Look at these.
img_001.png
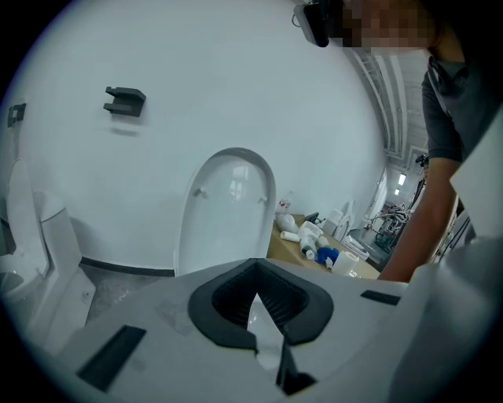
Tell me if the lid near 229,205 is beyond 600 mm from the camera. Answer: no
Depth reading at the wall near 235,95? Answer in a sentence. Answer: The wall near 235,95 is at a depth of 454 mm.
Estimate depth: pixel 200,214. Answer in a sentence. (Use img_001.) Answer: In camera coordinates, pixel 200,214 has a depth of 364 mm.
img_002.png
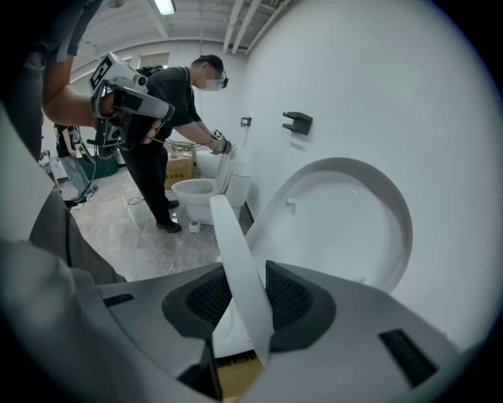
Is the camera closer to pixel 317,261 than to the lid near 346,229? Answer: no
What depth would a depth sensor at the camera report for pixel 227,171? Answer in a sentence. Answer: The range from the camera to pixel 227,171 is 938 mm.
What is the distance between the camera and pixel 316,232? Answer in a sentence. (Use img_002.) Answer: The distance between the lens and pixel 316,232 is 253 mm.
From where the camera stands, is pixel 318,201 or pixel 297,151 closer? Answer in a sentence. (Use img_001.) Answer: The nearer to the camera, of pixel 318,201 and pixel 297,151, is pixel 297,151.
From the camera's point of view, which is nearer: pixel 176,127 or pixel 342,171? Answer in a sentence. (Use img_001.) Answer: Between pixel 176,127 and pixel 342,171, the one closer to the camera is pixel 176,127.
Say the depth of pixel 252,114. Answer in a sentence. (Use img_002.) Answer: The estimated depth of pixel 252,114 from the camera is 1290 mm.
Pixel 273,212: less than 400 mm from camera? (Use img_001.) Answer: no
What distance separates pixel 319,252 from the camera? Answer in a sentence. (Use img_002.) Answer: From where the picture was taken, pixel 319,252 is about 237 mm away.
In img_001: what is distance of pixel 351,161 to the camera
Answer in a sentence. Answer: The camera is separated from pixel 351,161 by 1146 mm.
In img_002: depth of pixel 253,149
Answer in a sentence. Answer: Pixel 253,149 appears at a camera distance of 1288 mm.
